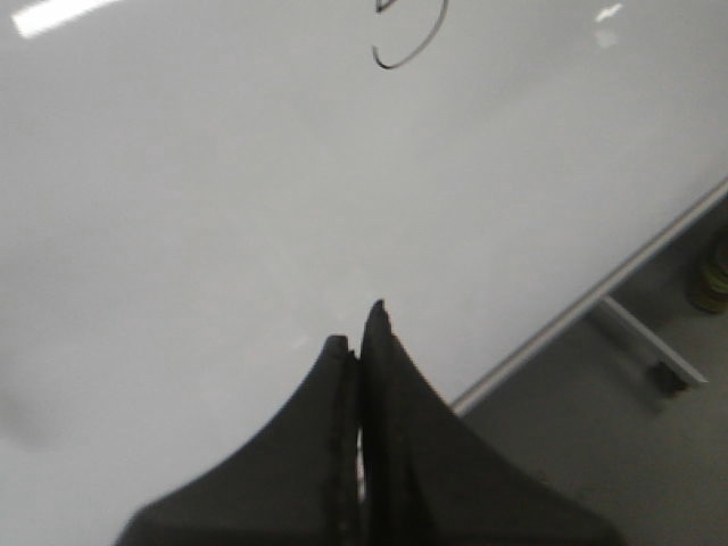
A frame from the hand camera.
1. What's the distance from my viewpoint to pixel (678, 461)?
~110.2 cm
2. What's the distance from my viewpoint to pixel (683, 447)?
~111.8 cm
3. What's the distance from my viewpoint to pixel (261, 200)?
~32.5 cm
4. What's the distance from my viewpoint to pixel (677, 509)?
~105.3 cm
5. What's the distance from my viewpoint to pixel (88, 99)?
~26.6 cm
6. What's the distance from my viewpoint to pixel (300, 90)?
~31.8 cm
